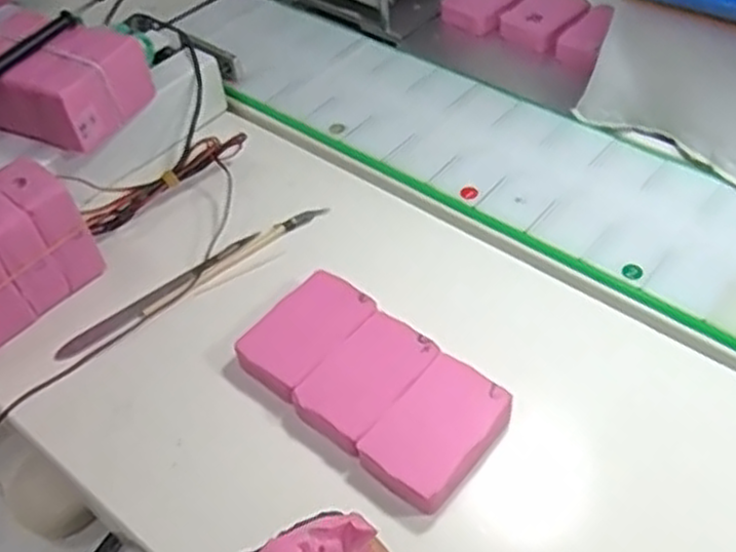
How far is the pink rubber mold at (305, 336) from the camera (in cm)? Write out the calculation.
Endpoints: (347, 282), (256, 379)
True size ≈ 7.3 cm
Apparent size = √((347 - 256)² + (379 - 282)²) = 133 px
Focal length ≈ 770 px
Distance = focal length × true size / apparent size = 770 × 7.3 / 133 = 42.3 cm
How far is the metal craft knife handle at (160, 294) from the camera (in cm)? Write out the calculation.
Endpoints: (54, 358), (255, 237)
True size ≈ 13.9 cm
Apparent size = √((255 - 54)² + (358 - 237)²) = 235 px
Distance = focal length × true size / apparent size = 770 × 13.9 / 235 = 45.5 cm
